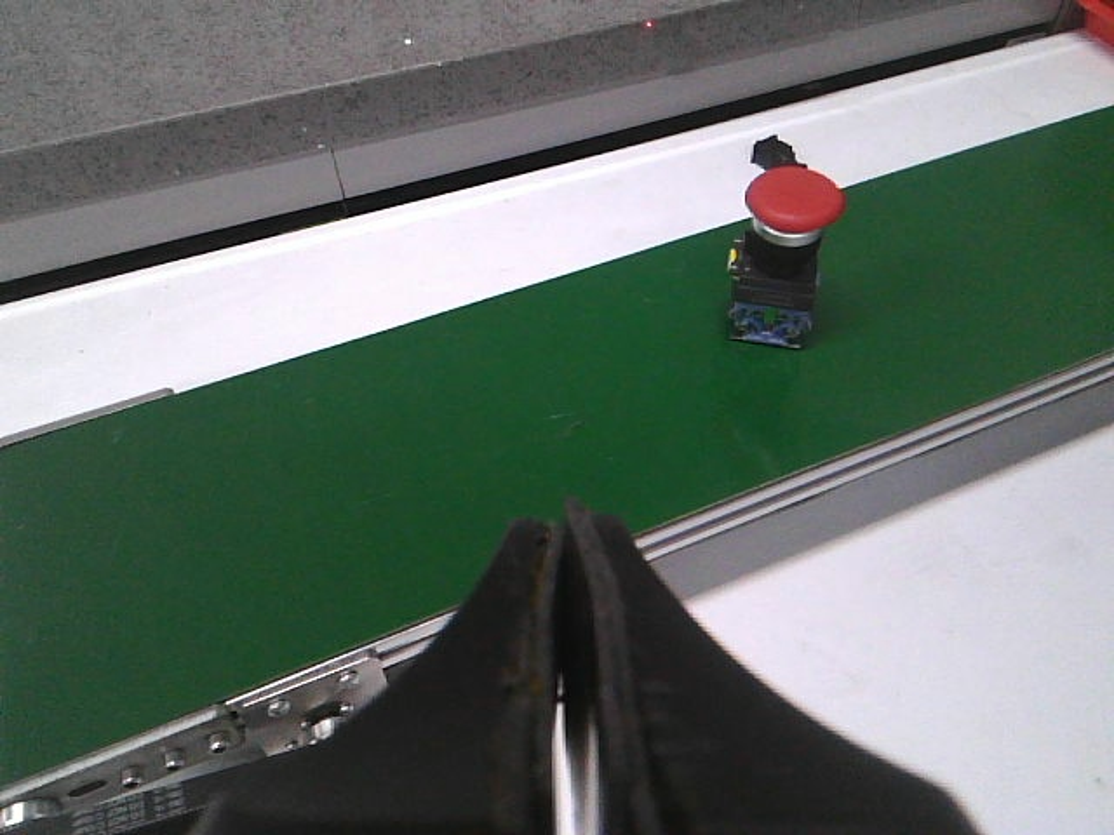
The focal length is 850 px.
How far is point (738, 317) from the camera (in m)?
0.38
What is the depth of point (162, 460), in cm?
35.8
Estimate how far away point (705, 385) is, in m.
0.37
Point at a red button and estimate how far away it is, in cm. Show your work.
Location: (791, 199)
Opposite edges: (745, 199), (845, 199)
Apparent span = 845 - 745 = 100 px
Actual span ~ 3.8 cm
Depth = focal length * actual span / apparent span = 850 * 3.8 / 100 = 32.3 cm
